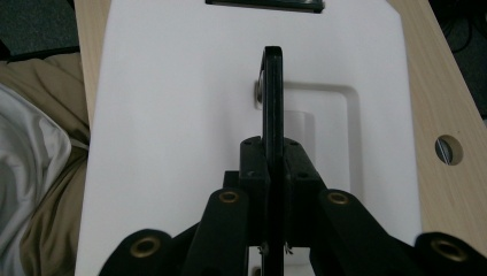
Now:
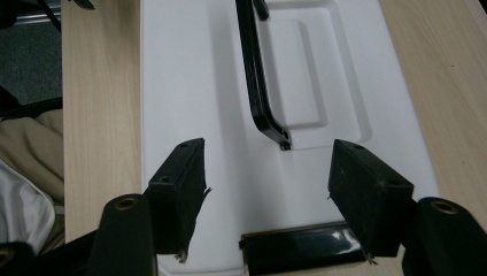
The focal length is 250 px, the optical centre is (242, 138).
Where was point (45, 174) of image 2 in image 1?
[58, 109]
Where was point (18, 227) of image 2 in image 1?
[42, 152]
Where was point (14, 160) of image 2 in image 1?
[28, 96]
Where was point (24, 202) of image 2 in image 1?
[44, 133]
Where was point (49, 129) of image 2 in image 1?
[59, 69]
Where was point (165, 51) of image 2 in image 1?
out of view
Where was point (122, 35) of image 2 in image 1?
out of view
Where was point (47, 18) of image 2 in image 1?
out of view
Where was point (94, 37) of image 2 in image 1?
out of view
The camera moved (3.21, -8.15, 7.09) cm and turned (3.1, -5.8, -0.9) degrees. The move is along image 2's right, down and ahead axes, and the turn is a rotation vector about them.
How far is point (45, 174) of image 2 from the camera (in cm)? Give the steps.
Same point in image 1: (58, 109)
Lens distortion: small
Corrected for the turn = (58, 109) rotated by (-3.1, 5.8, 0.9) degrees = (96, 122)
Shift in y = 122 - 174 = -52 px
Pixels from centre = 122 - 138 = -16 px
Depth = (focal length * move down - pixels from centre * move ahead) / shift = (250 * (-8.15) - (-16) * 7.09) / (-52) = (-2037.5 - (-113.44)) / (-52) = -1924.06 / (-52) = 37.0 cm
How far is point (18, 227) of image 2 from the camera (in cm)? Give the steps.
Same point in image 1: (42, 152)
Lens distortion: small
Corrected for the turn = (42, 152) rotated by (-3.1, 5.8, 0.9) degrees = (80, 161)
Shift in y = 161 - 227 = -66 px
Pixels from centre = 161 - 138 = 23 px
Depth = (focal length * move down - pixels from centre * move ahead) / shift = (250 * (-8.15) - 23 * 7.09) / (-66) = (-2037.5 - 163.07) / (-66) = -2200.57 / (-66) = 33.3 cm
